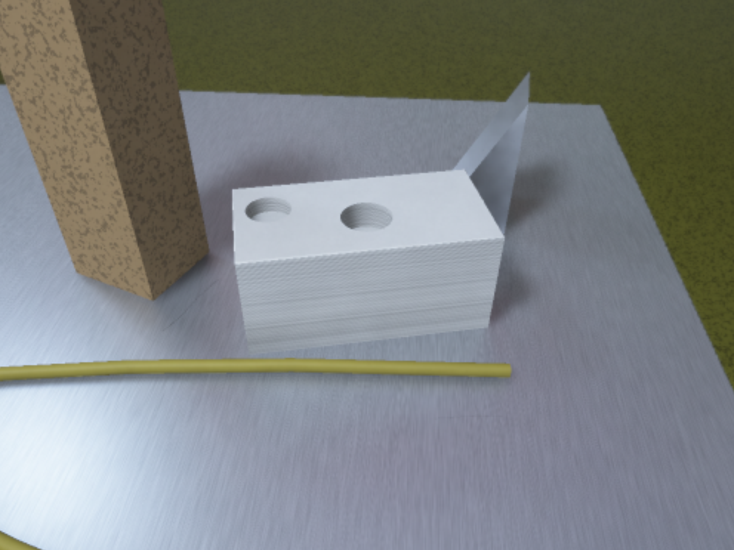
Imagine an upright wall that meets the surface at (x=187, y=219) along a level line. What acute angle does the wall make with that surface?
0 deg
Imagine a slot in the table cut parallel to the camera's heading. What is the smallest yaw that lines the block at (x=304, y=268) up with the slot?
79 deg
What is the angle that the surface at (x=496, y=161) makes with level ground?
90 deg
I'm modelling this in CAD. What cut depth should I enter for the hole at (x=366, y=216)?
0.5 inches
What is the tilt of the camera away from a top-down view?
52 deg
